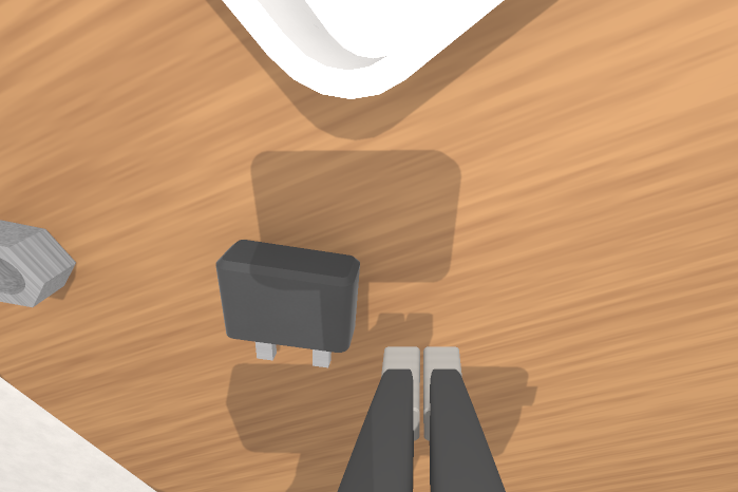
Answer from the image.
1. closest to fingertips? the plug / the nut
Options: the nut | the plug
the plug
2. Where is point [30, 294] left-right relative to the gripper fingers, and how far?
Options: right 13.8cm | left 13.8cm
left 13.8cm
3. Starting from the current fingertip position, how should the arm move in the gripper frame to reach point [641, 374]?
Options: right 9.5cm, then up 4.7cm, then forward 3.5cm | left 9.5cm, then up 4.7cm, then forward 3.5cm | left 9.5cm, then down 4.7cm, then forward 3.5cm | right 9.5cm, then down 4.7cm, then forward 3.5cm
right 9.5cm, then down 4.7cm, then forward 3.5cm
